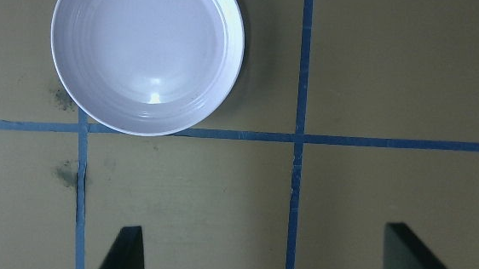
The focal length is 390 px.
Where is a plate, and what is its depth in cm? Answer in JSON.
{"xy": [148, 33], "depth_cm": 42.5}
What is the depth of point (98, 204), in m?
0.45
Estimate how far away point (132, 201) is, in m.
0.44
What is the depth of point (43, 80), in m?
0.43
